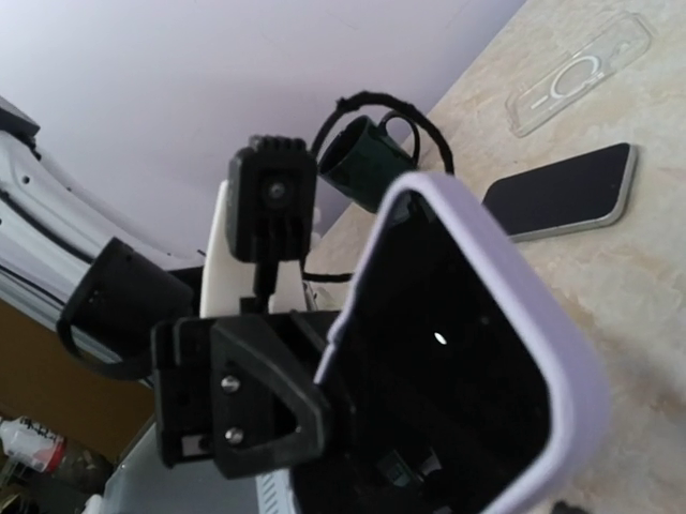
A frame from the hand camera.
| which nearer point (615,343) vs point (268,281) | point (268,281) |
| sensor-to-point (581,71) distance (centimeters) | 47 |
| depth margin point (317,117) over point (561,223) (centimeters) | 36 |
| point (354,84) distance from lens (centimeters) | 72 |
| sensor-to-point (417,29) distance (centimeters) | 71 |
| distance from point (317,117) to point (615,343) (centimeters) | 54 |
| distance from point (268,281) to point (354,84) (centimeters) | 54 |
